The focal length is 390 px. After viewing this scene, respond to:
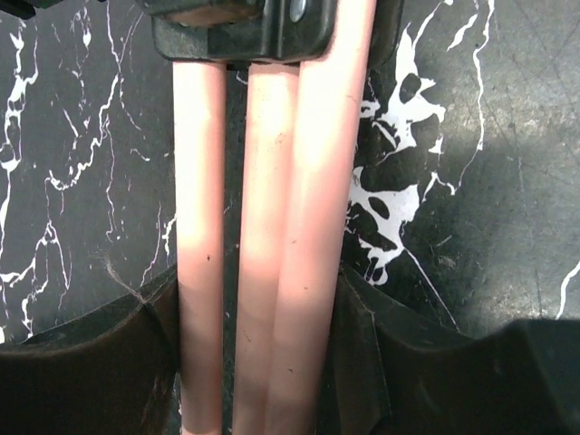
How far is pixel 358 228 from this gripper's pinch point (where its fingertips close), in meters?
0.040

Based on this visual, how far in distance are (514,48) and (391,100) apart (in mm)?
39

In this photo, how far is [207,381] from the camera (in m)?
0.123

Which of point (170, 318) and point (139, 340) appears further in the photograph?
point (170, 318)

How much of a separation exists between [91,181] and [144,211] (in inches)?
1.58

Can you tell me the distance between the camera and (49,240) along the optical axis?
0.228 m

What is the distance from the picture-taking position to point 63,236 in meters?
0.222

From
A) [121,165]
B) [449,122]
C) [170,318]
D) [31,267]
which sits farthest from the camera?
[31,267]

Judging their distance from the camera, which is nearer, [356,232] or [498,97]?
[498,97]

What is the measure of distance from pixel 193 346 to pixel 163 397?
0.057 ft

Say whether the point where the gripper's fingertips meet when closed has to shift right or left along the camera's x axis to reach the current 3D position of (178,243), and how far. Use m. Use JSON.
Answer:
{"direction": "left", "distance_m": 0.021}

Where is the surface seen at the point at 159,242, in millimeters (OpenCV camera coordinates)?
(-64, 12, 192)

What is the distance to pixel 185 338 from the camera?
11.8cm

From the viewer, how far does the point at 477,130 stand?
0.130 m

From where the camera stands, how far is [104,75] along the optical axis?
0.194 metres

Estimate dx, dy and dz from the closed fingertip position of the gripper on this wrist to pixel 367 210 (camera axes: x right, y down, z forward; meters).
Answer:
(0.040, -0.022, -0.001)

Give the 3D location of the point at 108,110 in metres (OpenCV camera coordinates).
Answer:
(-0.092, -0.054, 0.196)

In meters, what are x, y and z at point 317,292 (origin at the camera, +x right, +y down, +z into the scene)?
(0.007, 0.019, 0.100)

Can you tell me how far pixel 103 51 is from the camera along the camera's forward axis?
193 mm

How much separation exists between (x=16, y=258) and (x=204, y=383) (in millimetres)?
193

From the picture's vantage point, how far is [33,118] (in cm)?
22.1

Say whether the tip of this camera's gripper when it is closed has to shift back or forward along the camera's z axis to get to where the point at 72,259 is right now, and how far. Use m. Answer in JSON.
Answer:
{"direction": "forward", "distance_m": 0.073}

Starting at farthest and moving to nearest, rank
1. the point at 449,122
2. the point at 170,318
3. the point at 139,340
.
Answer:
the point at 449,122
the point at 170,318
the point at 139,340

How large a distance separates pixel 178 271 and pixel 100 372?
0.172ft

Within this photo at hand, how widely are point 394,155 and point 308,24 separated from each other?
7.3 cm

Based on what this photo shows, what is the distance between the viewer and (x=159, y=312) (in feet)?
0.328

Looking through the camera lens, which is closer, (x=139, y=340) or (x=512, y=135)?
(x=139, y=340)
